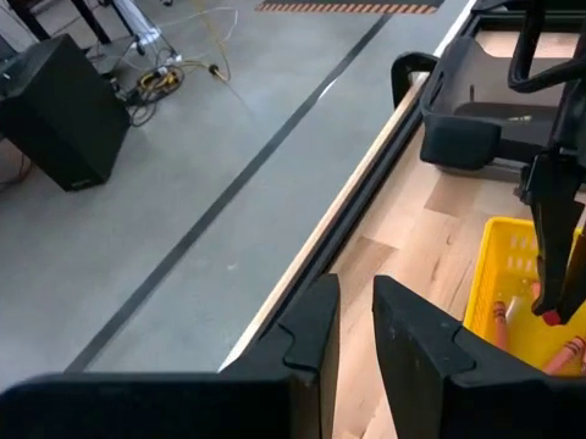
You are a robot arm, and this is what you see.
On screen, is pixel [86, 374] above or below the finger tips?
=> Below
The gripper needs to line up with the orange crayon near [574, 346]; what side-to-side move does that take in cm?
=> right 16.9
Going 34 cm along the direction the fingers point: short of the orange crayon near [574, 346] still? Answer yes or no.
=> No
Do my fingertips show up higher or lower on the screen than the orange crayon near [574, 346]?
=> Higher
